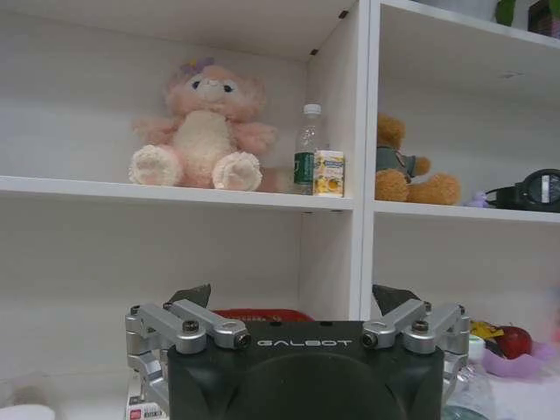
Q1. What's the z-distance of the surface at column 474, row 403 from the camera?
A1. 38 centimeters

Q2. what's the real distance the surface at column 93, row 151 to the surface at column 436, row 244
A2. 81 centimeters

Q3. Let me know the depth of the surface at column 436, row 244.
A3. 86 centimeters

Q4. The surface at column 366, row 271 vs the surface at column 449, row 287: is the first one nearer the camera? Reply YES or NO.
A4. YES

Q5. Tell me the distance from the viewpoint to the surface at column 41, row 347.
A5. 63 centimeters

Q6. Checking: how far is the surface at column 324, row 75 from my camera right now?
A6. 68 centimeters

